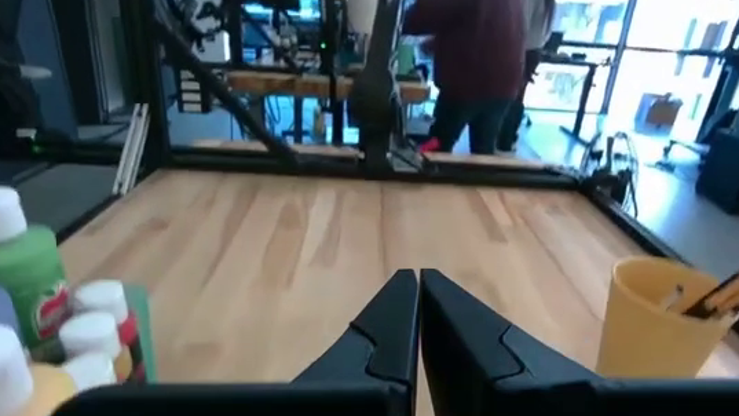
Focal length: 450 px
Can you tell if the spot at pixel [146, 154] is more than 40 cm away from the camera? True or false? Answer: True.
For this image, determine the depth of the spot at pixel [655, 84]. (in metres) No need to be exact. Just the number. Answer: 4.30
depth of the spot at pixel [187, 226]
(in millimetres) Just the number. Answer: 580
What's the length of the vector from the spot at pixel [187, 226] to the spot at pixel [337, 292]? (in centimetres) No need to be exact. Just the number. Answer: 24
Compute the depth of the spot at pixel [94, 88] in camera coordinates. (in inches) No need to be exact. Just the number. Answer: 147
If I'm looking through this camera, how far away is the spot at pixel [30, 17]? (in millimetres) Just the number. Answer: 2908
